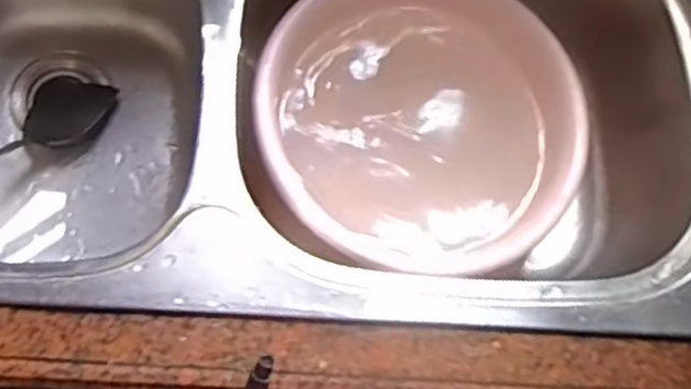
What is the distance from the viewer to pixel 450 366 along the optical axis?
1.952 ft

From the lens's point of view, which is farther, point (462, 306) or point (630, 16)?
point (630, 16)

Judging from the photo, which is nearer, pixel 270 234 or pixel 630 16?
pixel 270 234

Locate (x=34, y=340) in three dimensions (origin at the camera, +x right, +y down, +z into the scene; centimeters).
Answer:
(-22.9, 10.7, 55.9)

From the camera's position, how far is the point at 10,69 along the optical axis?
76.5 centimetres

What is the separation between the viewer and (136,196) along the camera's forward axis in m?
0.763

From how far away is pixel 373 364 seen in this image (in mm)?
594

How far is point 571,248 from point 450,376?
0.891 feet

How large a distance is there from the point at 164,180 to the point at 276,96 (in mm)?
147

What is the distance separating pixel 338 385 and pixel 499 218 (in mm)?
249

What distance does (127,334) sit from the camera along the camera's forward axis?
1.870 feet

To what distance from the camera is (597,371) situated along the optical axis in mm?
613

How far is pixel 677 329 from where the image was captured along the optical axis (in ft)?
2.063

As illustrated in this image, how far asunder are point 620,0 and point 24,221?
638 millimetres

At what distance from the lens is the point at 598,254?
80.0 centimetres

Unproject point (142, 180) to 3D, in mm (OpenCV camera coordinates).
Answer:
(-209, -15, 769)

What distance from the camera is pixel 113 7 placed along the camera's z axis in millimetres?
768

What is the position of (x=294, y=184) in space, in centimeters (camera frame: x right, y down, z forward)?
(-4.9, -1.0, 70.3)

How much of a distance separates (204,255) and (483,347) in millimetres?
219

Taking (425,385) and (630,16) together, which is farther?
(630,16)

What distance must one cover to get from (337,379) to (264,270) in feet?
0.311
